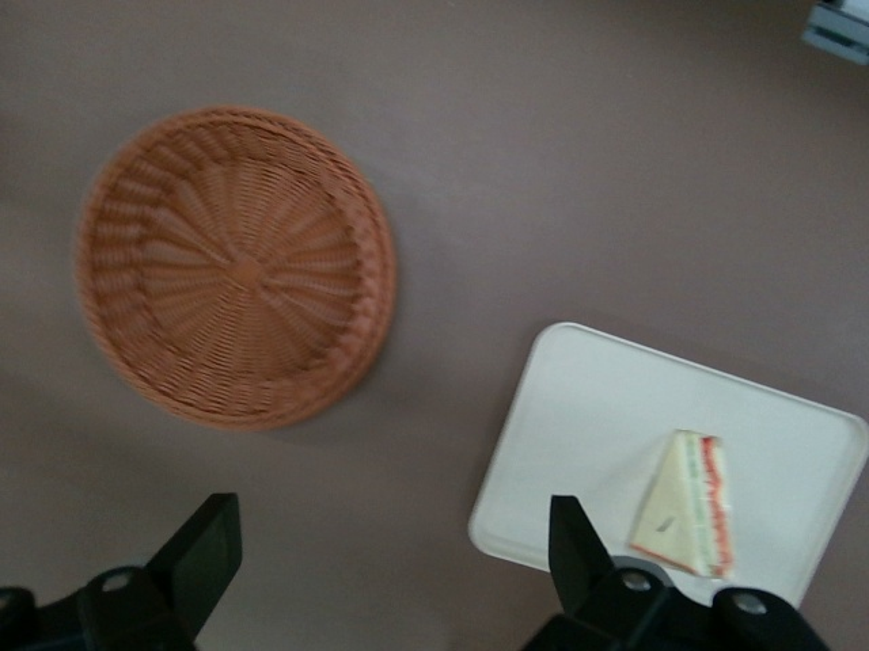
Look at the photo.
> How far must the arm move sideways so the gripper is aligned with the basket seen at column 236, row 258? Tell me briefly.
My estimate is 184 millimeters to the left.
